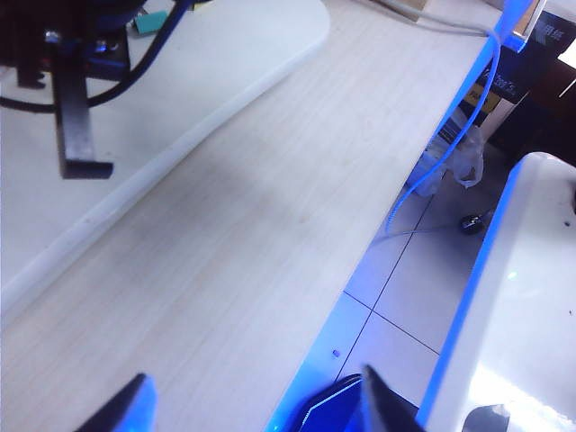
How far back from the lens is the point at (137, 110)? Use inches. Around 11.2 in.
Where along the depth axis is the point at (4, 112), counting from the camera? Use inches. Estimated at 10.4 in.
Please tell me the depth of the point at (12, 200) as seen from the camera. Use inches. Maybe 9.3 in.
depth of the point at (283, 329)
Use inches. Approximately 11.4 in.
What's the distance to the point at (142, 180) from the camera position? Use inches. Maybe 10.5 in.
